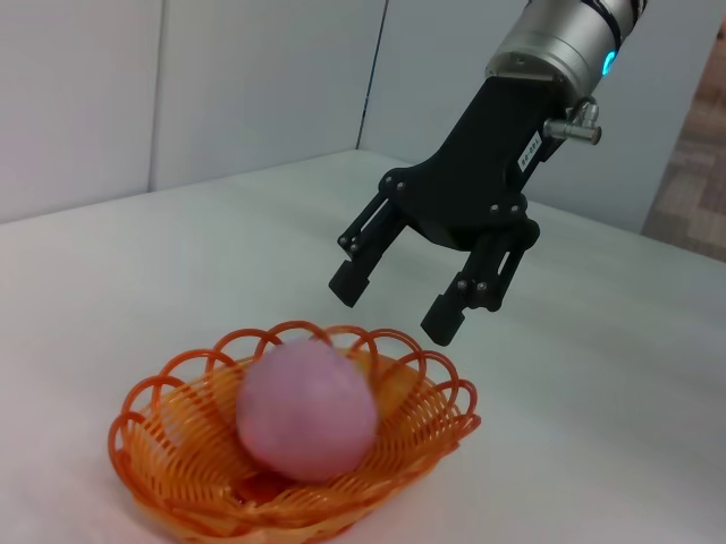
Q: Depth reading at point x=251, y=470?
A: ~0.292 m.
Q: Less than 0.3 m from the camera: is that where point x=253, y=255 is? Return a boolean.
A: False
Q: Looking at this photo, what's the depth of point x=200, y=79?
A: ~0.575 m.
